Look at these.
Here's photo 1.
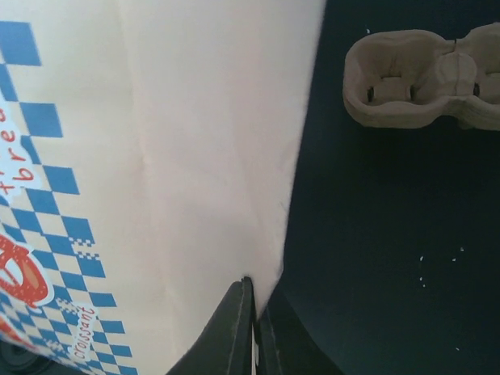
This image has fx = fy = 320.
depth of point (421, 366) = 12 inches.
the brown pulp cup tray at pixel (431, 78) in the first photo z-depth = 13 inches.
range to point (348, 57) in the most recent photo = 14 inches.
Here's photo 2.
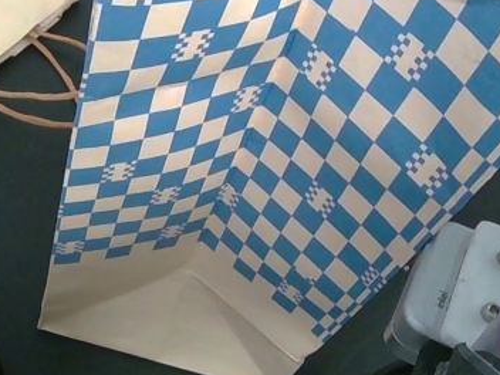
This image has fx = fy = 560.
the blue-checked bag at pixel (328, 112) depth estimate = 7 inches.
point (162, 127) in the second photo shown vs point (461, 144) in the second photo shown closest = Point (461, 144) in the second photo shown.
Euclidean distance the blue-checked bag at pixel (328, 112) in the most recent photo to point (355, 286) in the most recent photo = 3 inches.
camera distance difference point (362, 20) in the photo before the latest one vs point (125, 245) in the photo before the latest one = 11 inches.
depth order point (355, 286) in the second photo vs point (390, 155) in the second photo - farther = Point (355, 286) in the second photo.
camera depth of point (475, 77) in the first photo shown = 13 inches.
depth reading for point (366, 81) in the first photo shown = 14 inches.
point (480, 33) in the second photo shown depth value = 6 inches.
